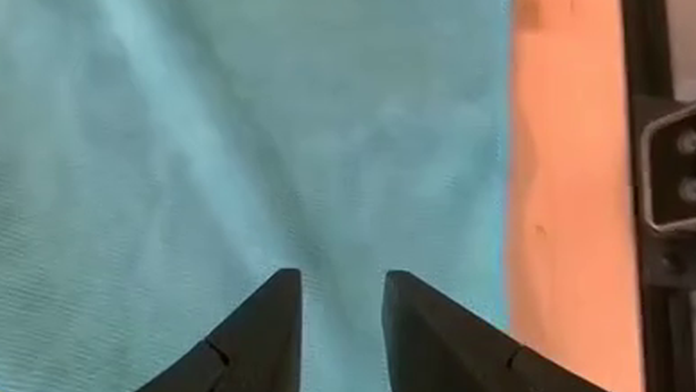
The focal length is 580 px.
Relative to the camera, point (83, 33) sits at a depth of 0.226 metres.
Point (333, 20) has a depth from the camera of 0.248 metres.
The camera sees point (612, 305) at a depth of 0.238 metres.
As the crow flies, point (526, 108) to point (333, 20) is 0.090 metres.
